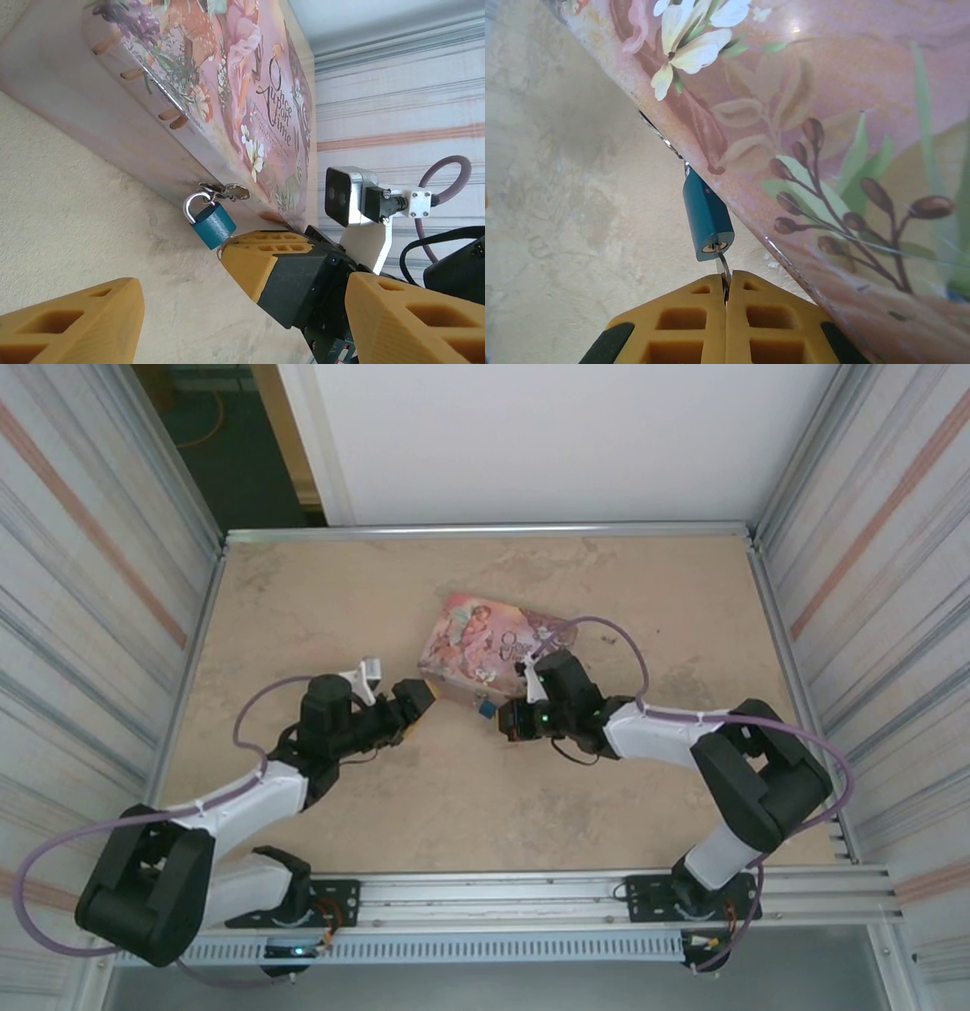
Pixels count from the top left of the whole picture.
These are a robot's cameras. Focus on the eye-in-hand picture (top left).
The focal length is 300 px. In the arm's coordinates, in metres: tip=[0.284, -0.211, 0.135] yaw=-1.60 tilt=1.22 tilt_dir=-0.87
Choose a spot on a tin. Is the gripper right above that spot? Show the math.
Tin: at (226, 68)
Spot straight below the gripper: (24, 270)
Error right in the image: about 0.041 m
Error up in the image: about 0.111 m
Image right, in the arm's axes = (cos(yaw), sin(yaw)) = (cos(-1.60), sin(-1.60)) = (-0.029, -1.000)
Image up, in the arm's axes = (-sin(yaw), cos(yaw)) = (1.000, -0.029)
Move = error right * image right + error up * image up = 0.041 * (-0.029, -1.000) + 0.111 * (1.000, -0.029) = (0.110, -0.044) m
Goal = tip + move = (0.284, -0.211) + (0.110, -0.044) = (0.394, -0.255) m
Length of the move = sqrt(0.110^2 + (-0.044)^2) = 0.118 m
Lined up (within 0.02 m)? 0.118 >= 0.02, so no
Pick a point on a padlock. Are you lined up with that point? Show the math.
Padlock: at (213, 224)
Spot straight below the gripper: (24, 270)
Error right in the image: about 0.079 m
Error up in the image: about 0.027 m
Image right, in the arm's axes = (cos(yaw), sin(yaw)) = (cos(-1.60), sin(-1.60)) = (-0.029, -1.000)
Image up, in the arm's axes = (-sin(yaw), cos(yaw)) = (1.000, -0.029)
Move = error right * image right + error up * image up = 0.079 * (-0.029, -1.000) + 0.027 * (1.000, -0.029) = (0.025, -0.080) m
Goal = tip + move = (0.284, -0.211) + (0.025, -0.080) = (0.309, -0.291) m
Length of the move = sqrt(0.025^2 + (-0.080)^2) = 0.084 m
Lined up (within 0.02 m)? 0.084 >= 0.02, so no
